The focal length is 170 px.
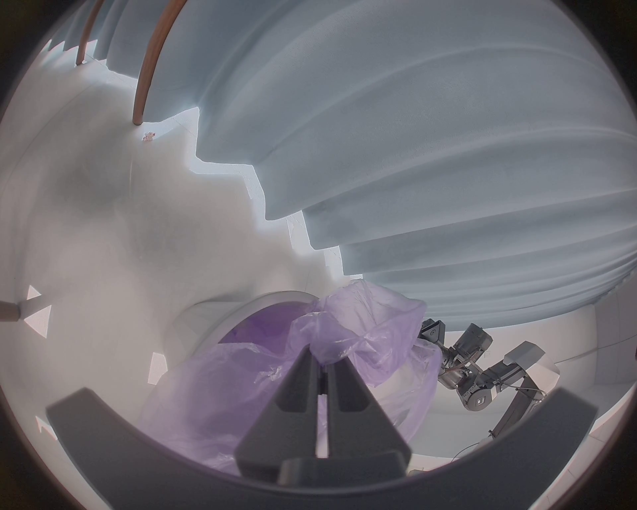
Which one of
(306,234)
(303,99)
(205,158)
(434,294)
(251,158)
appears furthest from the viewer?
(434,294)

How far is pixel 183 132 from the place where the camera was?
0.903 ft

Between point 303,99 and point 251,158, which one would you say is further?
point 251,158

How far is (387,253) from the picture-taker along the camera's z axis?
54.7 cm

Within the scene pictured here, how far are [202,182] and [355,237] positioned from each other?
1.286 ft

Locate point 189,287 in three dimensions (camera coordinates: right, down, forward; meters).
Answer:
(-0.248, 0.061, 0.280)

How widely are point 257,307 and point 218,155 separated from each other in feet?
1.14

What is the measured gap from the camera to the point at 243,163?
0.37 m

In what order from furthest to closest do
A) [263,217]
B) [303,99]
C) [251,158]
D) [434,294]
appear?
[434,294]
[263,217]
[251,158]
[303,99]

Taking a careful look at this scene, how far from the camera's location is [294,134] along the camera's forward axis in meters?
0.31

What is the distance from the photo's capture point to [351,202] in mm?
419

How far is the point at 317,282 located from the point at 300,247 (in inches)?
5.46

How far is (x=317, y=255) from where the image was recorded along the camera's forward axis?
61.0cm

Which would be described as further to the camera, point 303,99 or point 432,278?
point 432,278

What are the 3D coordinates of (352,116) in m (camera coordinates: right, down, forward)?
(0.057, -0.237, 0.240)

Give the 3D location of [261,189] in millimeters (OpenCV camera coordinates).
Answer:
(-150, -175, 424)

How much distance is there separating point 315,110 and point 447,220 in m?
0.34

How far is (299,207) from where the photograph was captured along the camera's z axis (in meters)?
0.37

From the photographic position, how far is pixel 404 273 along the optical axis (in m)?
0.68

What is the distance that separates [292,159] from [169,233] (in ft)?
0.94

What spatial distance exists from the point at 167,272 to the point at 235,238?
0.542ft

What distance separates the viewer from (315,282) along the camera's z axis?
1.915ft
